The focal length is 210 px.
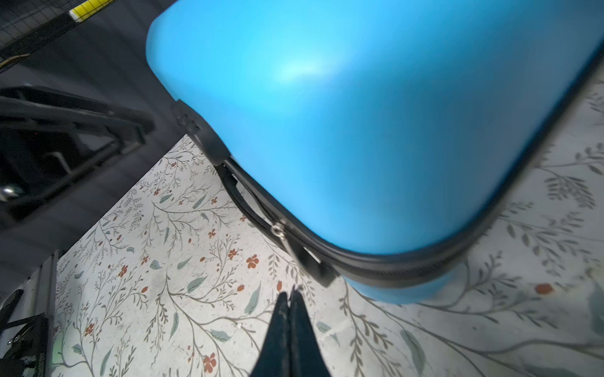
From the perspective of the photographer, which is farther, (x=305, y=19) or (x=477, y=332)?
(x=477, y=332)

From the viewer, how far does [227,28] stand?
72mm

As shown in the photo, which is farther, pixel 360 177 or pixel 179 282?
pixel 179 282

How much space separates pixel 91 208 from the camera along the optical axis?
0.534 m

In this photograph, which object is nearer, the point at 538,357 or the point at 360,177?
the point at 360,177

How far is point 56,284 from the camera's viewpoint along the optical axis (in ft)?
1.374

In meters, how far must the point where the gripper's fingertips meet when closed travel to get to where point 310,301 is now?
0.120

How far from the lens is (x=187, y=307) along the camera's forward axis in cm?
25.5

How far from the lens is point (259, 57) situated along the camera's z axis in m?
0.060

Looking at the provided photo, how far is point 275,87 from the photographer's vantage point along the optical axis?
0.058 m

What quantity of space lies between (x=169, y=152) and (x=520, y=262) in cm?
65.2

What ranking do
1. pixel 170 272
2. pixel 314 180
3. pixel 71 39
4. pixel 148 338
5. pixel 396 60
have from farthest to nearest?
pixel 71 39, pixel 170 272, pixel 148 338, pixel 314 180, pixel 396 60

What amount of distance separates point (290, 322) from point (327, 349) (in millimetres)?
135

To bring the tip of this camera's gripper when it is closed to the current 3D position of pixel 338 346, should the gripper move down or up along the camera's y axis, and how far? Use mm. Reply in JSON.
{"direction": "down", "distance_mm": 73}

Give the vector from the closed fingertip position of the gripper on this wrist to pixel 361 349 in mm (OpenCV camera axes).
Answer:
(56, 69, 69)

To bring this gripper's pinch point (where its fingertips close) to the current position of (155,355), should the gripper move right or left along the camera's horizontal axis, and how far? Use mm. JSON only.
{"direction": "left", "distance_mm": 150}

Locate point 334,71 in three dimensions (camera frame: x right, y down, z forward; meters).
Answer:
(0.010, -0.026, 0.051)

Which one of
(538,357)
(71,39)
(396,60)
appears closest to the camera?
(396,60)

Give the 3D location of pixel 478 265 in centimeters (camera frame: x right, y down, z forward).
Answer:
(14.5, 5.9, 16.3)

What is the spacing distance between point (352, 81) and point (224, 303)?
0.832ft

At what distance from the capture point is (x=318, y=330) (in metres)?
0.183

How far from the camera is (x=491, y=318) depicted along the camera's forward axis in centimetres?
14.4

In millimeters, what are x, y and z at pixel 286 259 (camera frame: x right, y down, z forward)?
(-5, 79, 236)

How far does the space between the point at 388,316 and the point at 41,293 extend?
0.641 metres

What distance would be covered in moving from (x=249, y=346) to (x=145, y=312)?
6.80 inches

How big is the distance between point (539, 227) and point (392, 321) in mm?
130

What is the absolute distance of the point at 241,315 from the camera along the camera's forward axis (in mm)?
221
